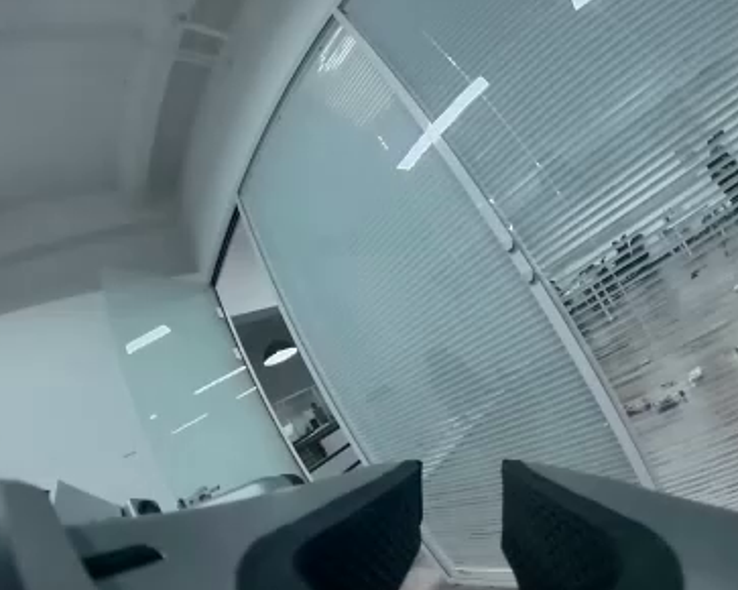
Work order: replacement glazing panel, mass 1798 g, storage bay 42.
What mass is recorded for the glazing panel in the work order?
1798 g
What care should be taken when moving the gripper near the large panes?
Move slowly and avoid striking them.
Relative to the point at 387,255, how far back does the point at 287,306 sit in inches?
approx. 21.4 in
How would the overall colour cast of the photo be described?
The photo has a cool, blue-green cast.
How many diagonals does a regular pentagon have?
Five diagonals
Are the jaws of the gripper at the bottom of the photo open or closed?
The jaws are open, with a gap between them.
